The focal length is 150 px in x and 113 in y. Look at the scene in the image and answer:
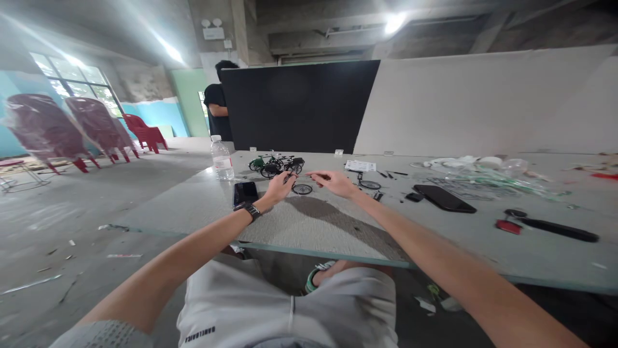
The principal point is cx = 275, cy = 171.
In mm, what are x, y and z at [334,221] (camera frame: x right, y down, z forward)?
(143, 162, 366)

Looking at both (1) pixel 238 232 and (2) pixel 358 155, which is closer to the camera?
(1) pixel 238 232

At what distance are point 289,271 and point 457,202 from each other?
91.0cm

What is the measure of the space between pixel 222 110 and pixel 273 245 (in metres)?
1.293

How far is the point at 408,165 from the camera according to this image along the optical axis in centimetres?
75.6

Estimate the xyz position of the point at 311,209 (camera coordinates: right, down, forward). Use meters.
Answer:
(0.099, 0.137, 0.412)

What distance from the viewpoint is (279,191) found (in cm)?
38.7

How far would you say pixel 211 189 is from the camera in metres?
0.542

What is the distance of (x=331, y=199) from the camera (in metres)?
0.456

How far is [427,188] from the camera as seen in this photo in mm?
514

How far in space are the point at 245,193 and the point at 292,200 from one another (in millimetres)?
401

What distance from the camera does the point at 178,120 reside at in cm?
555.4

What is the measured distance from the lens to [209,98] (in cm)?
120.1

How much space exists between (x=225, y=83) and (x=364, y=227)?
110.6 centimetres

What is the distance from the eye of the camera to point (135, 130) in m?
3.449

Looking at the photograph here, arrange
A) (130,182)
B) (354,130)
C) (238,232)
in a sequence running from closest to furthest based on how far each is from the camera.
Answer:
(238,232), (354,130), (130,182)

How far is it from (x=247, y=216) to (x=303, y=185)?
263 mm

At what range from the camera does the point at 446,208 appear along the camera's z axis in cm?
41.4

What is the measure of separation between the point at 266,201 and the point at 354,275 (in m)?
0.406

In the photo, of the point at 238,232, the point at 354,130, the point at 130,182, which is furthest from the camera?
the point at 130,182

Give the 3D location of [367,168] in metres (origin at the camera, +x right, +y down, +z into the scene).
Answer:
(0.434, -0.018, 0.706)
